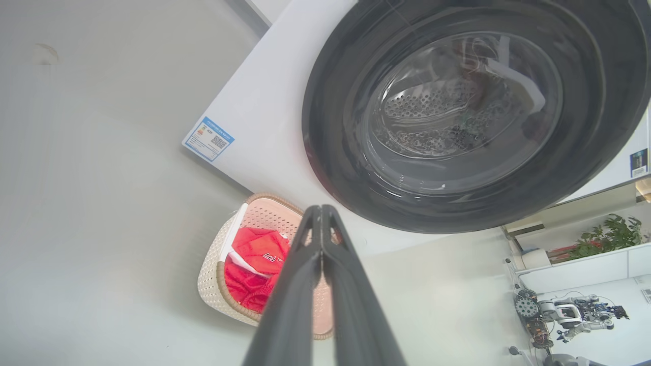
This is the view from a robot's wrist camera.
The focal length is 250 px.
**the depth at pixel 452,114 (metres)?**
around 0.420 m

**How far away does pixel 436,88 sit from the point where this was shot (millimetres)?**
around 394 mm

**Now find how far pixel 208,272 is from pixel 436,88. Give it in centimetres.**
around 48.6 cm

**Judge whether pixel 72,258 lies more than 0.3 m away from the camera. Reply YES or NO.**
YES

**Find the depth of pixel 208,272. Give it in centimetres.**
around 42.0 cm

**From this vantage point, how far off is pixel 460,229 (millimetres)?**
around 484 mm

